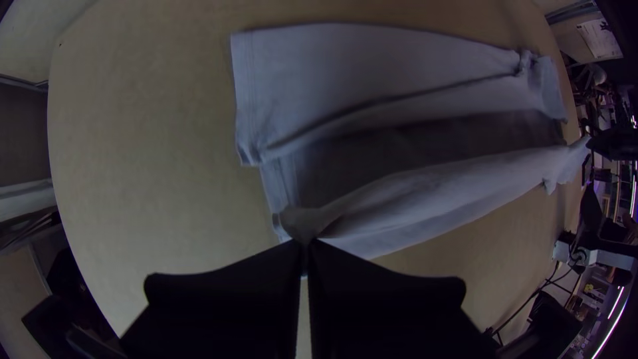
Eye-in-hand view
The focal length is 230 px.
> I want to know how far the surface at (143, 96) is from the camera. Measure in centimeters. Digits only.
17.8
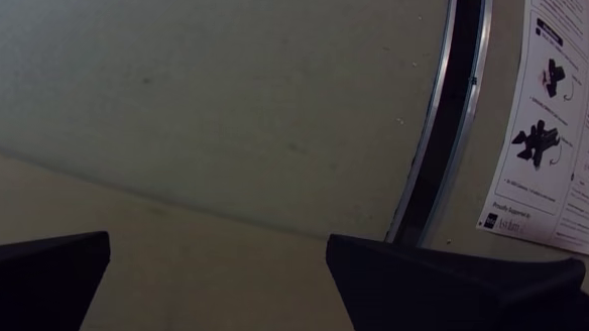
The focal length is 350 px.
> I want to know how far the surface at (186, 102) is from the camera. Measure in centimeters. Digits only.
52.2
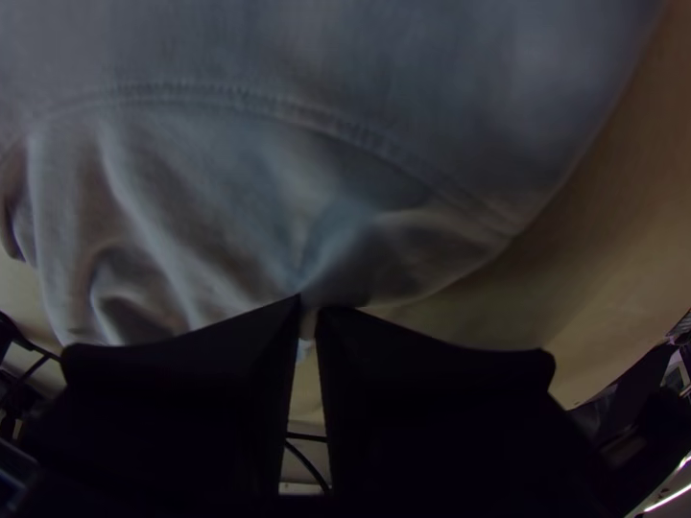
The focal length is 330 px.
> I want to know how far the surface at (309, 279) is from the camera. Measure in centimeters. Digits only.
9.2
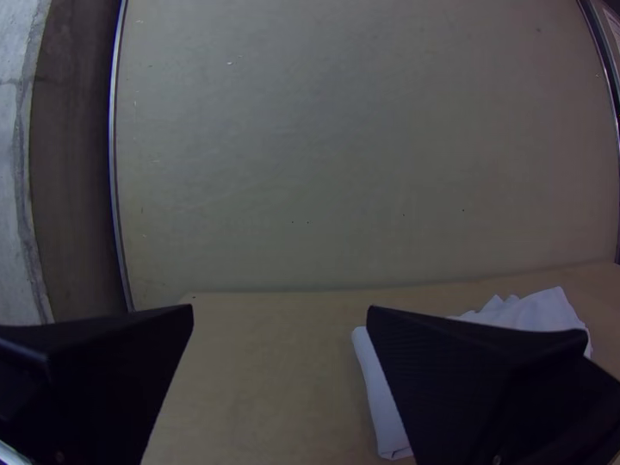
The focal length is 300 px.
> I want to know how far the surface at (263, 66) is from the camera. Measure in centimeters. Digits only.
51.2
